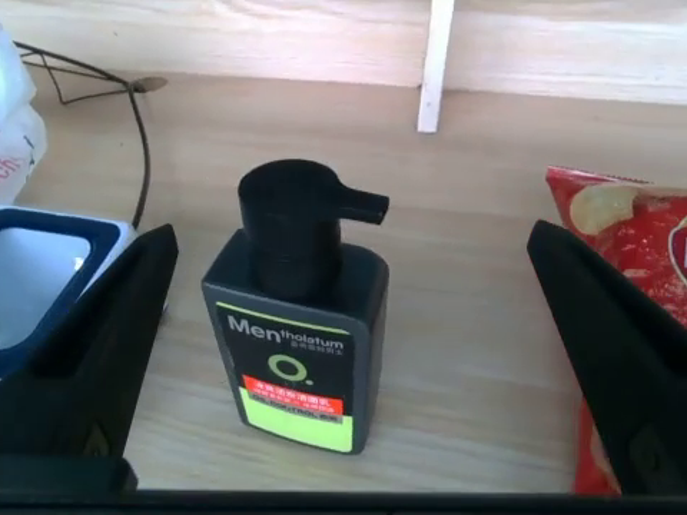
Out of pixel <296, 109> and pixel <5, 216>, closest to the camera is pixel <5, 216>.
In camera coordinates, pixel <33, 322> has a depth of 8.1 inches.
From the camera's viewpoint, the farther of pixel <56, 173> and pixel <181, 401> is pixel <56, 173>.
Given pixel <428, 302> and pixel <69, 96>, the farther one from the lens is pixel <69, 96>.
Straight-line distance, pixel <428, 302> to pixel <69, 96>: 18.6 inches.
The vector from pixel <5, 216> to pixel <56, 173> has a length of 7.2 inches.
